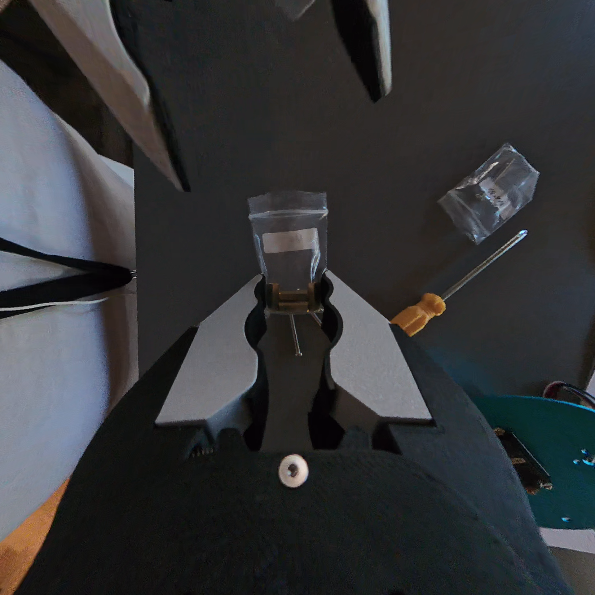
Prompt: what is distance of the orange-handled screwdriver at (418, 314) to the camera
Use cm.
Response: The orange-handled screwdriver at (418, 314) has a depth from the camera of 16.7cm.

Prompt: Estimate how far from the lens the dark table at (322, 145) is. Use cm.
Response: From the lens, the dark table at (322, 145) is about 16.9cm away.

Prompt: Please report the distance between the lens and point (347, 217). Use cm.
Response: Point (347, 217) has a depth from the camera of 17.4cm.

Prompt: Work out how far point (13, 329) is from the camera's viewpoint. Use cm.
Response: Point (13, 329) has a depth from the camera of 13.8cm.

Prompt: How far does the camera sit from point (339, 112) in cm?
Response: In camera coordinates, point (339, 112) has a depth of 16.7cm.

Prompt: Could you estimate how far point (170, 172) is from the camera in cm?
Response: The camera depth at point (170, 172) is 8.6cm.

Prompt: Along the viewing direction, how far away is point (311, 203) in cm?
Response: The camera sees point (311, 203) at a depth of 11.6cm.

